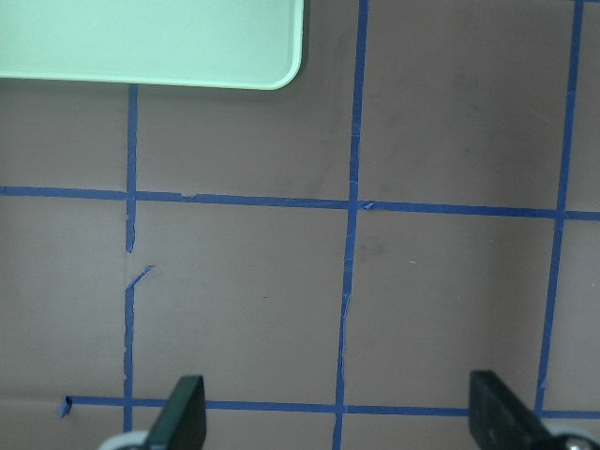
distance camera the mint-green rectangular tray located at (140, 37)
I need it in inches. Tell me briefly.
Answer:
The depth of the mint-green rectangular tray located at (140, 37) is 17.9 in.
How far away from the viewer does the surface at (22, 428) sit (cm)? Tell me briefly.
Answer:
The distance from the camera to the surface at (22, 428) is 49.9 cm.
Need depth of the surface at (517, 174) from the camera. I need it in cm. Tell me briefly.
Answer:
The surface at (517, 174) appears at a camera distance of 48.5 cm.
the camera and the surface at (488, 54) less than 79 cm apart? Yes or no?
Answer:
Yes
